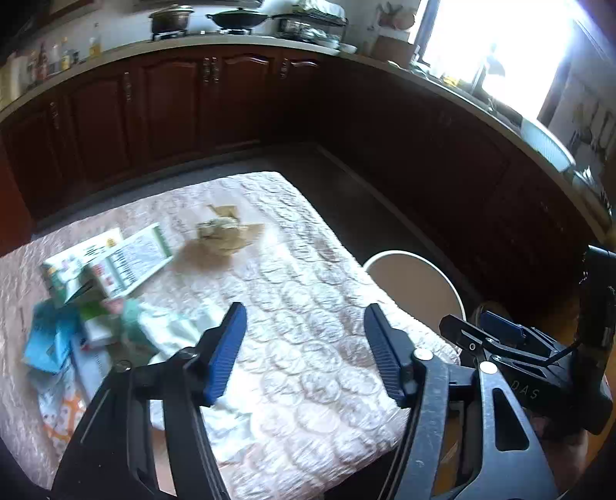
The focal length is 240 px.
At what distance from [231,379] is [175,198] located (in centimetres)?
28.7

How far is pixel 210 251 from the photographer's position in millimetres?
288

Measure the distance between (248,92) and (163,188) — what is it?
2.287 ft

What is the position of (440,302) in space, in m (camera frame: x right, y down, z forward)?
(0.312, 0.116, 0.478)

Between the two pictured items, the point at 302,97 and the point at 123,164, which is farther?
the point at 302,97

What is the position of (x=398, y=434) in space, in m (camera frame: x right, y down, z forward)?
(0.081, 0.157, 0.149)

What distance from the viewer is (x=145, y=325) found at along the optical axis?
0.499ft

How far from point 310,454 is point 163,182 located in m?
1.371

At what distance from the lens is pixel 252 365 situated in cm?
21.1

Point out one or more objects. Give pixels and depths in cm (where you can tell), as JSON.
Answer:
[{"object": "crumpled brown paper wad", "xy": [223, 235], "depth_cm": 26.7}, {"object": "wok", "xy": [237, 17]}, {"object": "brown kitchen cabinet run", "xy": [172, 99], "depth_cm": 83.5}, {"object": "tabletop", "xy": [308, 315], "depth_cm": 25.7}, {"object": "blue packet", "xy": [50, 339]}, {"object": "pot", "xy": [171, 17]}]

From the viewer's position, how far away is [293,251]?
313 millimetres

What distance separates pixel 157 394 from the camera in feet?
0.193

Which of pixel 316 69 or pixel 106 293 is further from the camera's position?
pixel 316 69

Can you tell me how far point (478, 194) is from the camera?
0.847 meters

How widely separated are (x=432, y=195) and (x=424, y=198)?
0.054 meters

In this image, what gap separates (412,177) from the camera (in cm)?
112.5

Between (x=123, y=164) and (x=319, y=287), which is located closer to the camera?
(x=319, y=287)

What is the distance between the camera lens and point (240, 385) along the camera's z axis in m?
0.194
